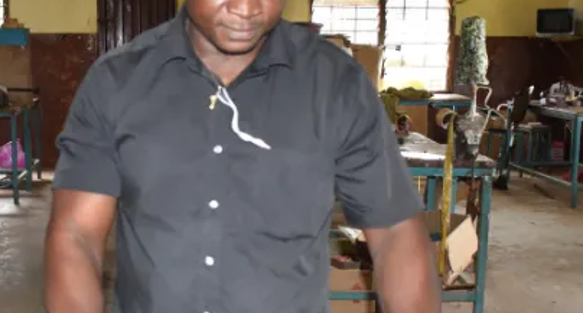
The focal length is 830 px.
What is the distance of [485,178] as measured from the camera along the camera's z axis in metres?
4.21

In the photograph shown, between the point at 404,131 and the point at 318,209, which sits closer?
the point at 318,209

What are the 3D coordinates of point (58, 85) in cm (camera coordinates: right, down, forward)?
(-277, -85, 967)

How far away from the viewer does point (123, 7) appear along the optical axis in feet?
31.4

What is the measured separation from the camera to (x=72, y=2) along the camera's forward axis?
31.1ft

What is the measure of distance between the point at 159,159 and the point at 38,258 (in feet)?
14.9

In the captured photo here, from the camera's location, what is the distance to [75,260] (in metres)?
1.27

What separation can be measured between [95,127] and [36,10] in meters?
8.73

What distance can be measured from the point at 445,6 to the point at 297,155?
30.8 feet

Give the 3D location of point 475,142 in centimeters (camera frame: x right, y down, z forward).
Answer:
(88, -7, 415)

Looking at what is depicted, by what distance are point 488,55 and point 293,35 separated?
30.8 ft

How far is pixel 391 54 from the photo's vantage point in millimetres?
10200

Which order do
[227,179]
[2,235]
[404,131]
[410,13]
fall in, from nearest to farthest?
1. [227,179]
2. [404,131]
3. [2,235]
4. [410,13]

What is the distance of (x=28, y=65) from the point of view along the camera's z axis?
831cm

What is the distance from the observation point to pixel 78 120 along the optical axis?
1297 millimetres

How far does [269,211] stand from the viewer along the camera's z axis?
4.20ft

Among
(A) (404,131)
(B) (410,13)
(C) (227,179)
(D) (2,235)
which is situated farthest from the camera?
(B) (410,13)

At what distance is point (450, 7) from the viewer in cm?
1030

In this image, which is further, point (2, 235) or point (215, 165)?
point (2, 235)

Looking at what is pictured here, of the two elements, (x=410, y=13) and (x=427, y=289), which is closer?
(x=427, y=289)

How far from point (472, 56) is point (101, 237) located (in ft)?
29.4

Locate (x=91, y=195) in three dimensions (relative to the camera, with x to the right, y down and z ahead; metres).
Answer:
(-0.32, 0.06, 1.30)

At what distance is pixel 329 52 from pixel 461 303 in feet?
12.5
